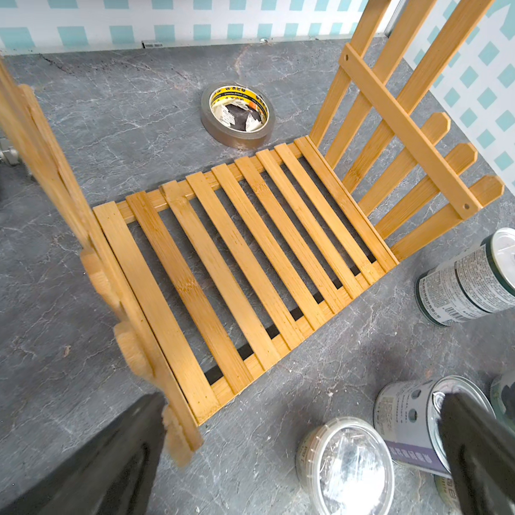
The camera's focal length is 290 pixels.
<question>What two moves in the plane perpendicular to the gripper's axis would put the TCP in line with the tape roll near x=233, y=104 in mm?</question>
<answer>Left 92 millimeters, up 76 millimeters.</answer>
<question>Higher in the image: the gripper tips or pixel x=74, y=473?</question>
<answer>The gripper tips.</answer>
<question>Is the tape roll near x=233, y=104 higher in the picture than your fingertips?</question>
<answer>Yes.</answer>
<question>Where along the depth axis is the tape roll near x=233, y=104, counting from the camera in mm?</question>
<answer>404 millimeters.</answer>
